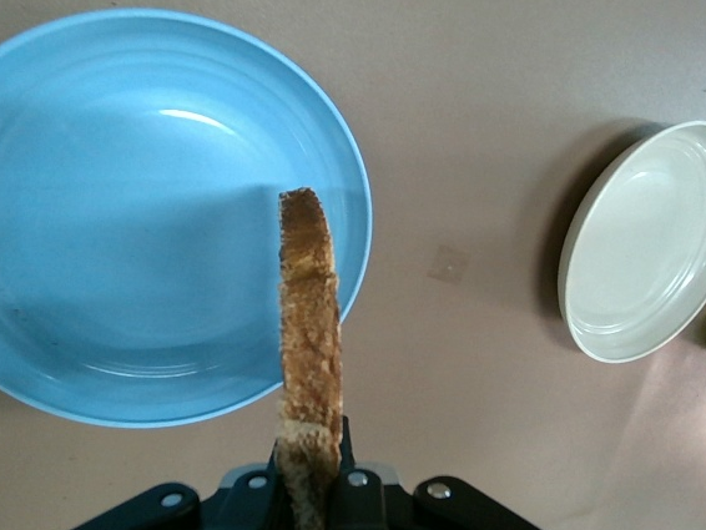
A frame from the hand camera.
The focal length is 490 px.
Prompt: Can you tell if the point at (166, 79) is more than 18 in away from the camera?
Response: No.

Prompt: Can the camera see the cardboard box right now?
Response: No.

Prompt: Guess how far the light-brown bread slice is from the lens. I need it in inches.
Response: 4.4 in.

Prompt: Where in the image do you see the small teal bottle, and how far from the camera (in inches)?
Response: No small teal bottle in view.

